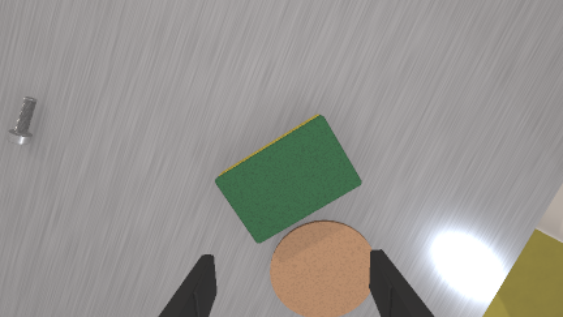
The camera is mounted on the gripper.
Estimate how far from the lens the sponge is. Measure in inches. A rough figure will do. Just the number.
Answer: 9
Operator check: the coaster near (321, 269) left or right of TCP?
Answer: right
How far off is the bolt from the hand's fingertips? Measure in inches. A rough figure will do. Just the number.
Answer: 10
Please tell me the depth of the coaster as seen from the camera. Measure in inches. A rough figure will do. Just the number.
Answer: 11
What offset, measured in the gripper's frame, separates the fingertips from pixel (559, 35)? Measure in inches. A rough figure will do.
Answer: right by 9, up by 5 and forward by 6
